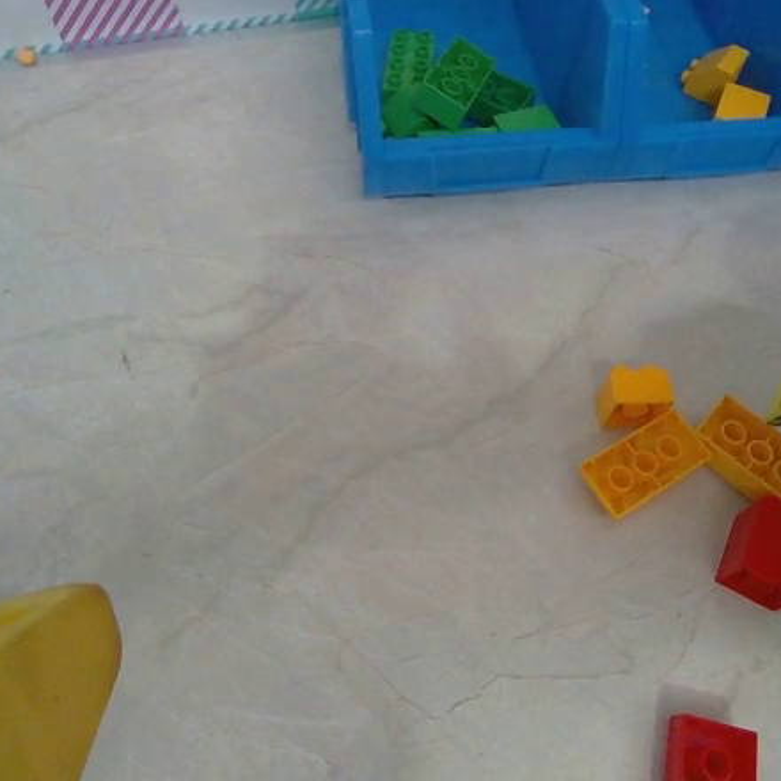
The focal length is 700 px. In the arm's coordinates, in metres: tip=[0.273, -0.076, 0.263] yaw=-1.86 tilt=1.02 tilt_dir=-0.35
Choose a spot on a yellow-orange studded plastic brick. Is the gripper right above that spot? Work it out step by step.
Yellow-orange studded plastic brick: at (636, 469)
Spot straight below the gripper: (413, 743)
Error right in the image ≈ 0.108 m
Error up in the image ≈ 0.119 m
Image right, in the arm's axes = (cos(yaw), sin(yaw)) = (cos(-1.86), sin(-1.86)) = (-0.285, -0.958)
Image up, in the arm's axes = (-sin(yaw), cos(yaw)) = (0.958, -0.285)
Move = error right × image right + error up × image up = 0.108 × (-0.285, -0.958) + 0.119 × (0.958, -0.285) = (0.083, -0.137) m
Goal = tip + move = (0.273, -0.076) + (0.083, -0.137) = (0.356, -0.213) m
Distance to move = √(0.083² + (-0.137)²) = 0.160 m
Lined up (within 0.02 m)? 0.160 ≥ 0.02, so no
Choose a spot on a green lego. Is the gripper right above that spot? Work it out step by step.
Green lego: at (455, 80)
Spot straight below the gripper: (413, 743)
Error right in the image ≈ 0.016 m
Error up in the image ≈ 0.360 m
Image right, in the arm's axes = (cos(yaw), sin(yaw)) = (cos(-1.86), sin(-1.86)) = (-0.285, -0.958)
Image up, in the arm's axes = (-sin(yaw), cos(yaw)) = (0.958, -0.285)
Move = error right × image right + error up × image up = 0.016 × (-0.285, -0.958) + 0.360 × (0.958, -0.285) = (0.340, -0.118) m
Goal = tip + move = (0.273, -0.076) + (0.340, -0.118) = (0.613, -0.194) m
Distance to move = √(0.340² + (-0.118)²) = 0.360 m
Lined up (within 0.02 m)? 0.360 ≥ 0.02, so no
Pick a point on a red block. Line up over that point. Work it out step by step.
Red block: at (771, 558)
Spot straight below the gripper: (413, 743)
Error right in the image ≈ 0.161 m
Error up in the image ≈ 0.072 m
Image right, in the arm's axes = (cos(yaw), sin(yaw)) = (cos(-1.86), sin(-1.86)) = (-0.285, -0.958)
Image up, in the arm's axes = (-sin(yaw), cos(yaw)) = (0.958, -0.285)
Move = error right × image right + error up × image up = 0.161 × (-0.285, -0.958) + 0.072 × (0.958, -0.285) = (0.023, -0.175) m
Goal = tip + move = (0.273, -0.076) + (0.023, -0.175) = (0.296, -0.251) m
Distance to move = √(0.023² + (-0.175)²) = 0.177 m
Lined up before moving (within 0.02 m)? 0.177 ≥ 0.02, so no
